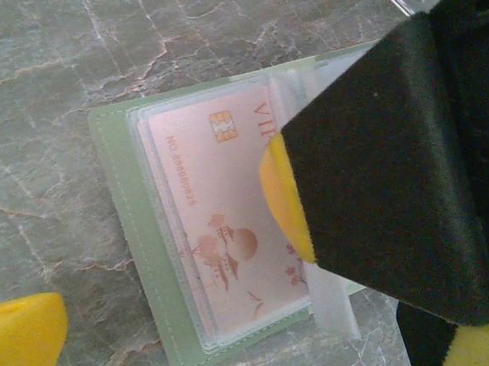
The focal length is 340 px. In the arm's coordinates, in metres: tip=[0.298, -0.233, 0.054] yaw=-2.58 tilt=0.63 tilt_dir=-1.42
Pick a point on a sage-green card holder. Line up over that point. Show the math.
Sage-green card holder: at (140, 252)
Spot straight below the gripper: (206, 278)
Error right in the image ≈ -0.023 m
Error up in the image ≈ 0.010 m
Image right, in the arm's axes = (cos(yaw), sin(yaw)) = (cos(-2.58), sin(-2.58)) = (-0.846, -0.533)
Image up, in the arm's axes = (-sin(yaw), cos(yaw)) = (0.533, -0.846)
Move = error right · image right + error up · image up = -0.023 · (-0.846, -0.533) + 0.010 · (0.533, -0.846) = (0.025, 0.004) m
New position = tip + move = (0.298, -0.233) + (0.025, 0.004) = (0.323, -0.229) m
Distance to move = √(0.025² + 0.004²) = 0.025 m
Already lined up (within 0.02 m)? 0.025 ≥ 0.02, so no
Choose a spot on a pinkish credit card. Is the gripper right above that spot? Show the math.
Pinkish credit card: at (213, 192)
Spot straight below the gripper: (206, 278)
Error right in the image ≈ 0.004 m
Error up in the image ≈ 0.032 m
Image right, in the arm's axes = (cos(yaw), sin(yaw)) = (cos(-2.58), sin(-2.58)) = (-0.846, -0.533)
Image up, in the arm's axes = (-sin(yaw), cos(yaw)) = (0.533, -0.846)
Move = error right · image right + error up · image up = 0.004 · (-0.846, -0.533) + 0.032 · (0.533, -0.846) = (0.014, -0.029) m
New position = tip + move = (0.298, -0.233) + (0.014, -0.029) = (0.312, -0.262) m
Distance to move = √(0.014² + (-0.029)²) = 0.032 m
Lined up (within 0.02 m)? 0.032 ≥ 0.02, so no
